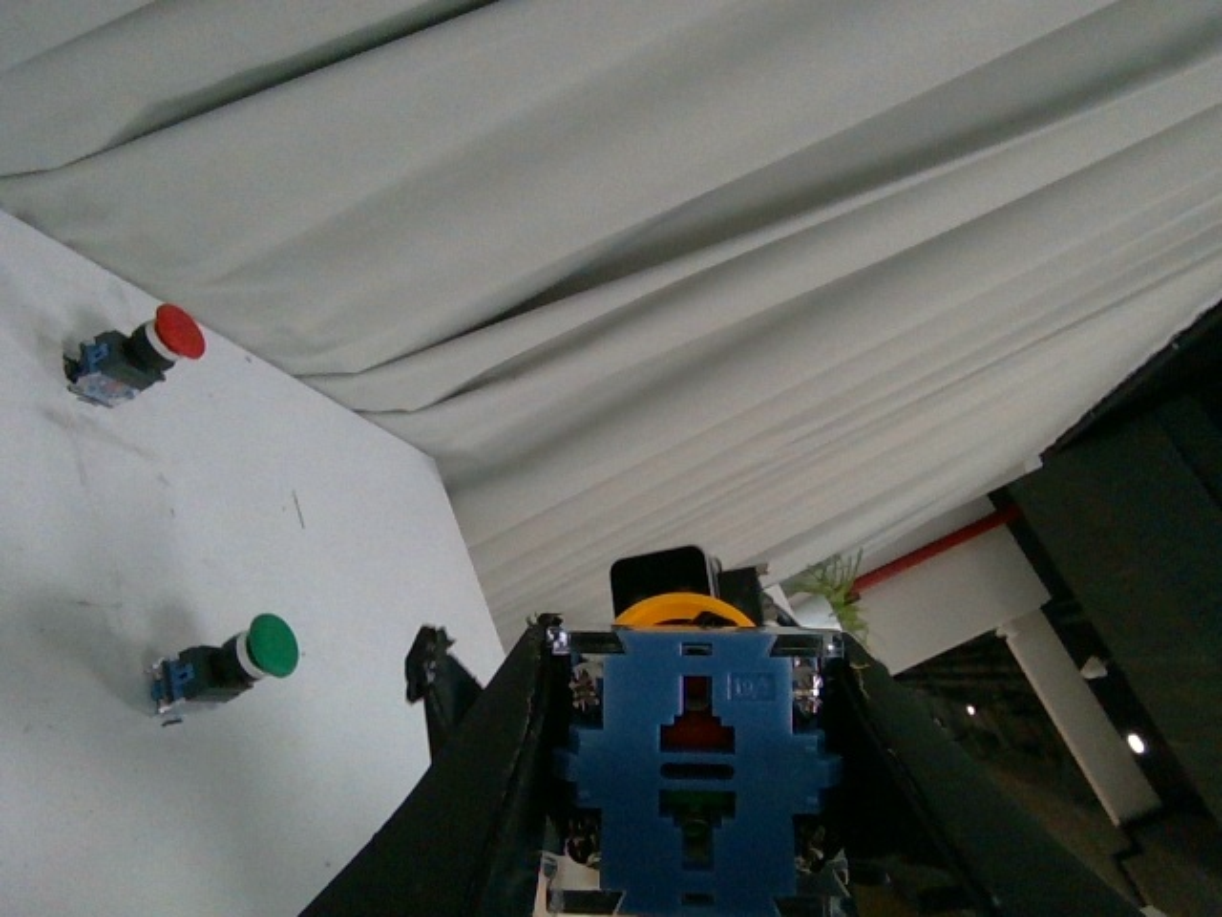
What would you say the width of the red button at (136, 354) is?
=> approx. 0.037 m
I want to know how far the yellow button at (692, 765) is from the camera.
=> approx. 0.084 m
Any idea how far the red button at (136, 354) is from the yellow button at (692, 765)?
=> approx. 0.507 m
